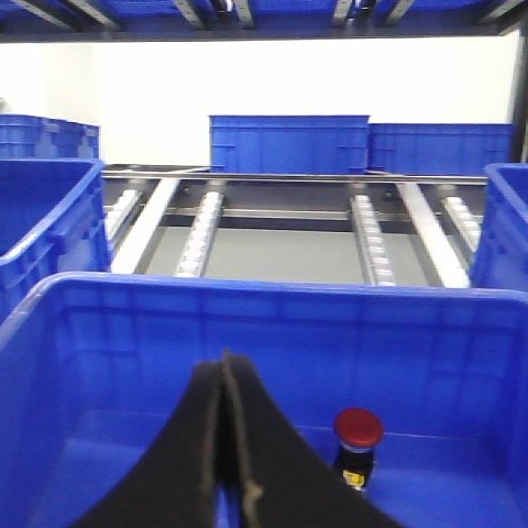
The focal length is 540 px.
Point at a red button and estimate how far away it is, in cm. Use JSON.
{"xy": [359, 428], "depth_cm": 43.8}
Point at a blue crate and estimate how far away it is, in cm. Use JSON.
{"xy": [249, 143], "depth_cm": 149.6}
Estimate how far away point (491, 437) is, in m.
0.50
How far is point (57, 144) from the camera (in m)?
1.77
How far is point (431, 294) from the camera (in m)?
0.46
